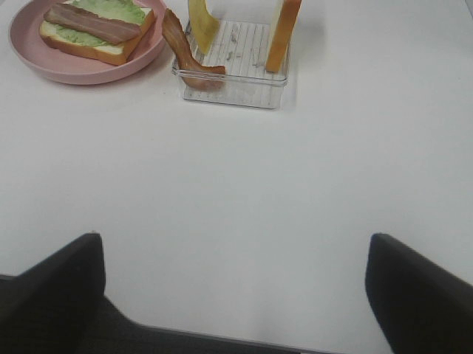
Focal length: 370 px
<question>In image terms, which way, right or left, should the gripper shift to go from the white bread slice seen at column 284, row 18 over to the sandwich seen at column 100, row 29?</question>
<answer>left</answer>
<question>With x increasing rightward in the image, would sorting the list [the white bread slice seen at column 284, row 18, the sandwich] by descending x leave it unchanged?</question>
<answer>yes</answer>
